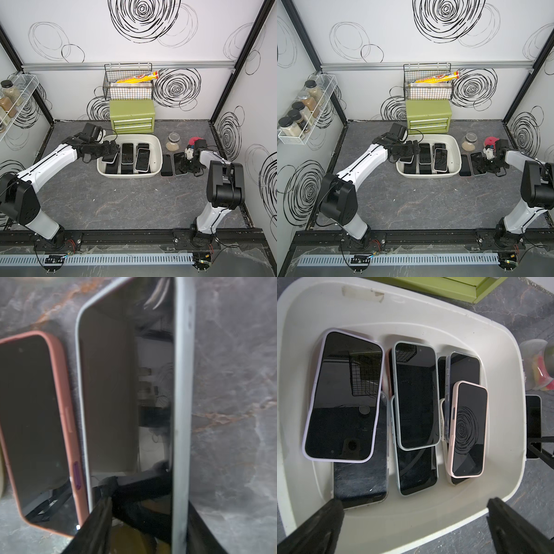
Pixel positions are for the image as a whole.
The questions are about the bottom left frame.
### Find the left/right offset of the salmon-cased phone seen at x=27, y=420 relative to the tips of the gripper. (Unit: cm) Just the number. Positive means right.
-9.3

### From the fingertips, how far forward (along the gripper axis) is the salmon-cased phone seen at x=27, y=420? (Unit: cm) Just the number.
4.5

